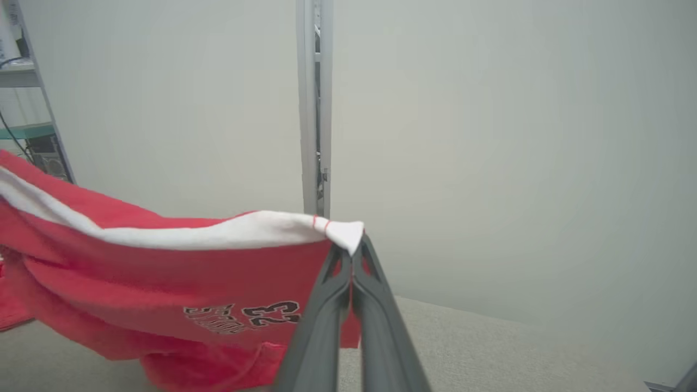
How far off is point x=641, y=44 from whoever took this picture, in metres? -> approx. 0.415 m
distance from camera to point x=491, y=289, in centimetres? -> approx. 65.8 cm
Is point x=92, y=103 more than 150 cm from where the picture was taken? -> no
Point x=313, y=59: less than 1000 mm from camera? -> yes
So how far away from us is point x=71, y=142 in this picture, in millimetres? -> approx. 922 mm
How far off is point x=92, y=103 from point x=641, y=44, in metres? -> approx. 1.362 m
